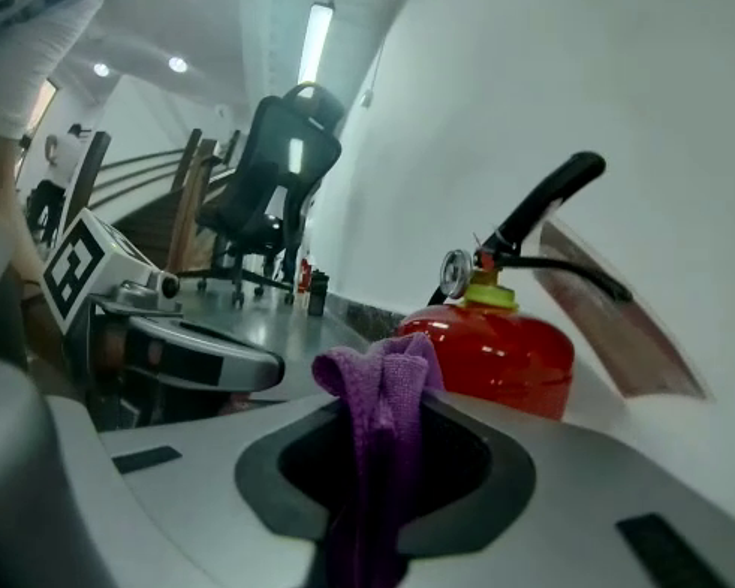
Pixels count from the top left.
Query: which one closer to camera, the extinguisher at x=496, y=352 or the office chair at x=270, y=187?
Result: the extinguisher
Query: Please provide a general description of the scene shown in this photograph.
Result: The photograph shows an indoor space with pale walls, in which a purple cloth hangs in the foreground near a red fire extinguisher. A black office chair stands on the floor further back, and a white block bearing a black-and-white square marker is at the left. A person in a light top and dark trousers is visible in the far background.
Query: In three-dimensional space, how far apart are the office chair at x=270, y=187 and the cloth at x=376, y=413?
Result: 107.2 cm
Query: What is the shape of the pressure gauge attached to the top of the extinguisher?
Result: Round, like a disc
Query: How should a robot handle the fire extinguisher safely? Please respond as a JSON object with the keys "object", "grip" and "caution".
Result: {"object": "fire extinguisher", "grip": "hold the body securely and keep it upright", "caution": "avoid squeezing the operating lever or striking the gauge"}
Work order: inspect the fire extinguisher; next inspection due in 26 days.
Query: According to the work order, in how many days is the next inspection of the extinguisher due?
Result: 26 days
